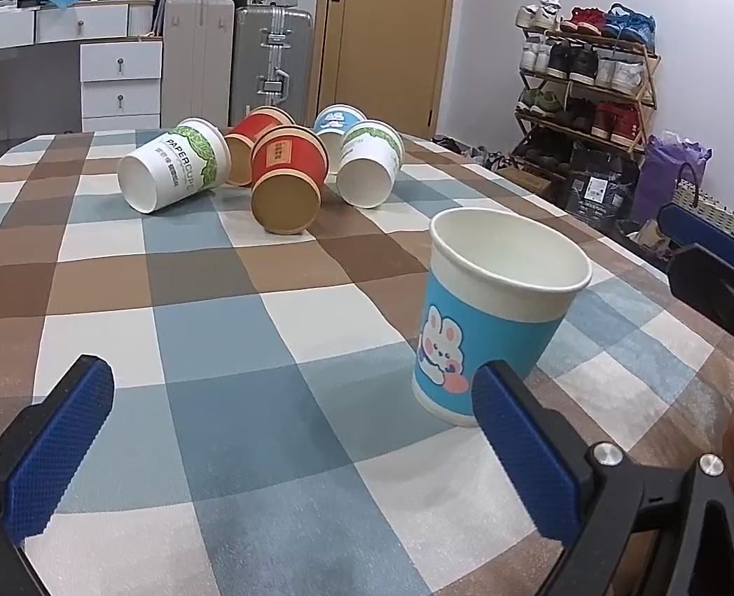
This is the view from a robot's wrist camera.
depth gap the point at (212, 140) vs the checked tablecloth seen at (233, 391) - 15 centimetres
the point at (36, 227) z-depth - 27 centimetres
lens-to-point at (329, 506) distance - 15 centimetres
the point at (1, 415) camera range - 13 centimetres
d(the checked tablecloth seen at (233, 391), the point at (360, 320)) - 9 centimetres
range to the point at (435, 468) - 17 centimetres
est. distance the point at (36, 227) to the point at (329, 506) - 31 centimetres
